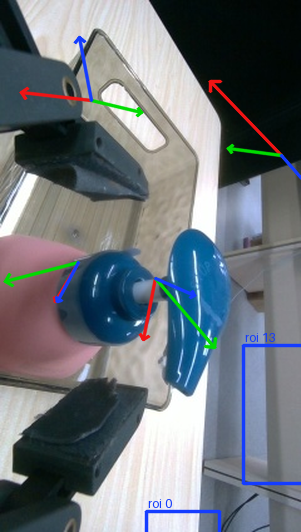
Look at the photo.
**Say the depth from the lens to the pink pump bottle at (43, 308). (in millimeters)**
104 mm

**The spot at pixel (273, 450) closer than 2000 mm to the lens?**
Yes

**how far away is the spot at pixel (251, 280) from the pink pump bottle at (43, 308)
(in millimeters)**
1878 mm

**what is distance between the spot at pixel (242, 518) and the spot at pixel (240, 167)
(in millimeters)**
1882 mm

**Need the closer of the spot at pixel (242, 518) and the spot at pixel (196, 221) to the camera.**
The spot at pixel (196, 221)

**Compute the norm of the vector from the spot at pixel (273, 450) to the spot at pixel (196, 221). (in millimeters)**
1226 mm

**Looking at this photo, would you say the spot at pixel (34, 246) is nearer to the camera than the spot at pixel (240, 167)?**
Yes

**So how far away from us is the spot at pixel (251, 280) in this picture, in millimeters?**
1836 mm

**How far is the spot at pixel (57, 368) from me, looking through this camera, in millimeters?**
101 mm

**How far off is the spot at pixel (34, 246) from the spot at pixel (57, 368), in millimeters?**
54 mm

